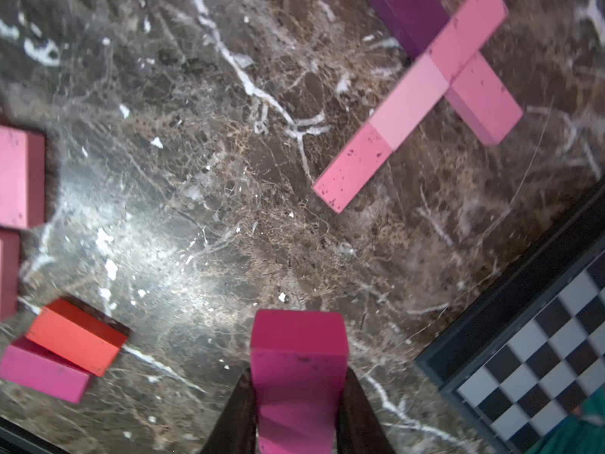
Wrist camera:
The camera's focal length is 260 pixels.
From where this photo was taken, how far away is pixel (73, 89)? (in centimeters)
17.1 centimeters.

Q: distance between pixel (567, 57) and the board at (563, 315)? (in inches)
7.9 inches.

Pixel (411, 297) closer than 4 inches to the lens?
No.

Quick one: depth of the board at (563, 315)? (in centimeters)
22.4 centimeters.

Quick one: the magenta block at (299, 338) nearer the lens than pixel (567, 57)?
Yes.

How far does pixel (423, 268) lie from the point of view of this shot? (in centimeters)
23.8 centimeters.

